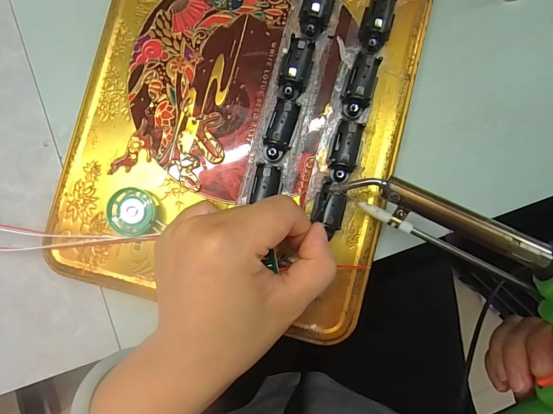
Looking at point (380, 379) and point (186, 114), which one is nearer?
point (186, 114)

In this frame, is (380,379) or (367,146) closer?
(367,146)

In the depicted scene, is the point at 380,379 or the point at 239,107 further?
the point at 380,379

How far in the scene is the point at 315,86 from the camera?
0.200 metres

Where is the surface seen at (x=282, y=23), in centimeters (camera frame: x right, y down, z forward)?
(0.3, -11.1, 20.3)

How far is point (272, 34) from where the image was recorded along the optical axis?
20.3 cm

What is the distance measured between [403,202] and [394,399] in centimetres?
33.2

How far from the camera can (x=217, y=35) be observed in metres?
0.203

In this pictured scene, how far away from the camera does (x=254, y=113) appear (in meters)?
0.200

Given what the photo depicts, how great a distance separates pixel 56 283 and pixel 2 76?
0.141 m

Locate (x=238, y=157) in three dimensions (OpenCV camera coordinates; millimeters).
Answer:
(-22, -30, 200)

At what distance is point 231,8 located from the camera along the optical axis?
0.668 feet

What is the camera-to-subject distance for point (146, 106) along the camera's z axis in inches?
7.99

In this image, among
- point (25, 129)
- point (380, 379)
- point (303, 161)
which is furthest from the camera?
point (380, 379)

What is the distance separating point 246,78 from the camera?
0.201 m

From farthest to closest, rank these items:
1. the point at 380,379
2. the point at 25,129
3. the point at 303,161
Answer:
the point at 380,379, the point at 25,129, the point at 303,161

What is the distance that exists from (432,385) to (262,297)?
322 millimetres

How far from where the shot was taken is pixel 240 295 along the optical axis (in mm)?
140

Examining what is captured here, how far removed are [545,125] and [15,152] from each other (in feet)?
1.127

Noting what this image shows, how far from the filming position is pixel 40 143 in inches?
8.62

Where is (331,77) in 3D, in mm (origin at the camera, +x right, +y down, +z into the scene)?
(33, -78, 201)

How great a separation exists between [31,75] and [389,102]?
0.231m

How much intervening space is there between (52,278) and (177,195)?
0.099m
